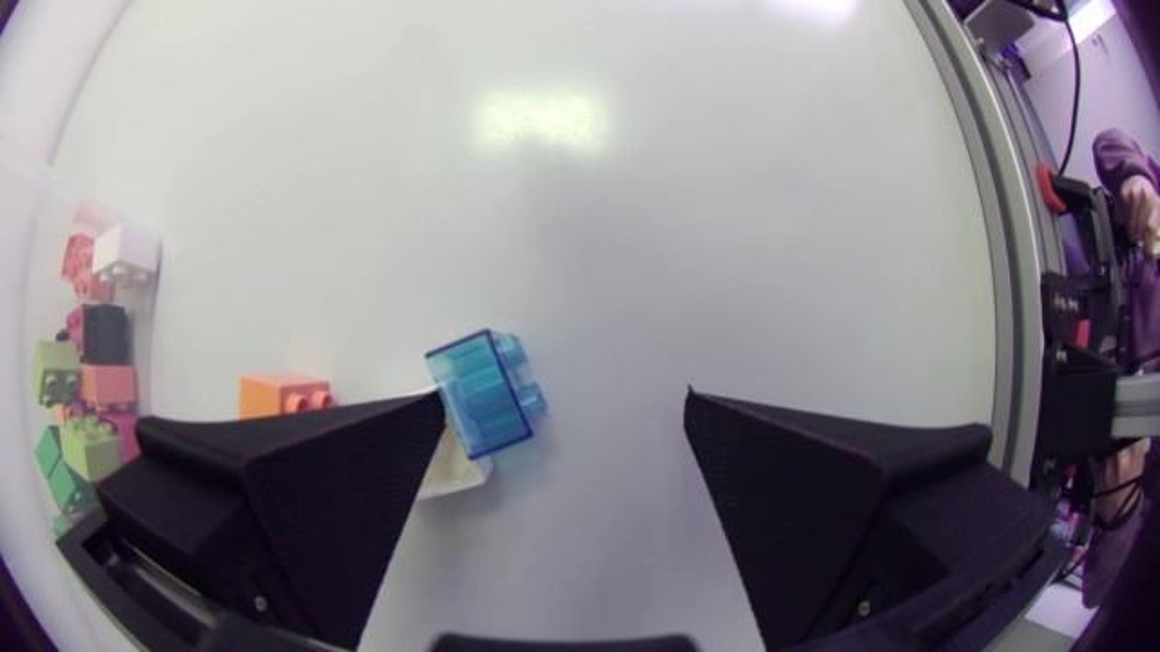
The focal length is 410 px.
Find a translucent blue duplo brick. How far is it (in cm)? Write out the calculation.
Pixel: (486, 393)
Opposite edges: (466, 337), (511, 444)
Apparent span = sqrt((511 - 466)^2 + (444 - 337)^2) = 116 px
Physical span: about 3.1 cm
Depth = focal length * physical span / apparent span = 410 * 3.1 / 116 = 11.0 cm
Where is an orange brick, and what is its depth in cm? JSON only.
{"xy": [283, 393], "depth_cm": 10.4}
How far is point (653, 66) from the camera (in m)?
0.152
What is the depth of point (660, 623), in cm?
12.1
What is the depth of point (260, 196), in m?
0.142
